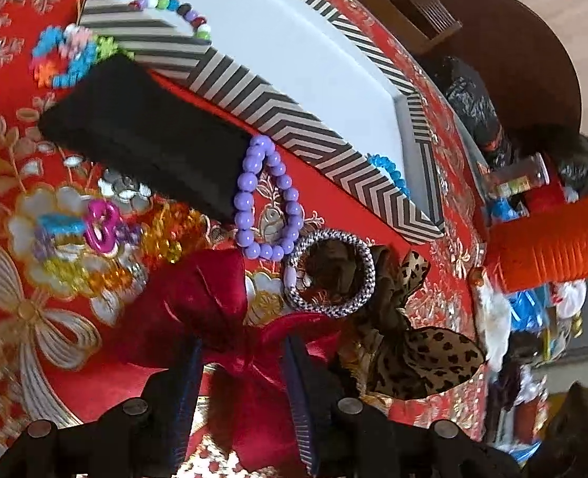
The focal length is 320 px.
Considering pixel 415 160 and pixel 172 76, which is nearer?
pixel 172 76

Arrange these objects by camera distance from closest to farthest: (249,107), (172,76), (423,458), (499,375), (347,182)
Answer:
1. (423,458)
2. (172,76)
3. (249,107)
4. (347,182)
5. (499,375)

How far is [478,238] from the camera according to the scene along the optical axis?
0.493 m

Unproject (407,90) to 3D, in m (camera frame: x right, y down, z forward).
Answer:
(0.159, -0.199, 0.387)

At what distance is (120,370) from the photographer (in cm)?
11.1

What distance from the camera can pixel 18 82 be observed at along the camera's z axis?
0.344 ft

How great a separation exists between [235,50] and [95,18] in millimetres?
114

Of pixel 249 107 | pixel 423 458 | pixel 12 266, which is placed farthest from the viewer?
pixel 249 107

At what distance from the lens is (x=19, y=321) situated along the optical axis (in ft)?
0.288

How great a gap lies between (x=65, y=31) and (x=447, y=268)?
0.428 meters

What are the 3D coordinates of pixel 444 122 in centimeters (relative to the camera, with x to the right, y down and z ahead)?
(32.2, -24.6, 59.9)

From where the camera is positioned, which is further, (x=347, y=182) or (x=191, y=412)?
(x=347, y=182)

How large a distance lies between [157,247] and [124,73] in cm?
8.5

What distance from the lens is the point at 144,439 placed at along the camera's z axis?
6.2 centimetres

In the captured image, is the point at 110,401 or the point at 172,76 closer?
the point at 110,401

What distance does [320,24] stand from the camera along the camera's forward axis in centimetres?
32.0

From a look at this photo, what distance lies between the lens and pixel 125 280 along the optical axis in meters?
0.123

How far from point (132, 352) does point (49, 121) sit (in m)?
0.105

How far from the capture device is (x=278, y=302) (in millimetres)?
178

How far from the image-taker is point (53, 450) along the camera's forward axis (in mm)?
47

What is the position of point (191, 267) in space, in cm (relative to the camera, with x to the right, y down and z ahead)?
(-4.3, 1.2, 13.0)

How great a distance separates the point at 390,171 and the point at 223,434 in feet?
0.892

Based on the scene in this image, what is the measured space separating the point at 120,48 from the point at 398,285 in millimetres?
236
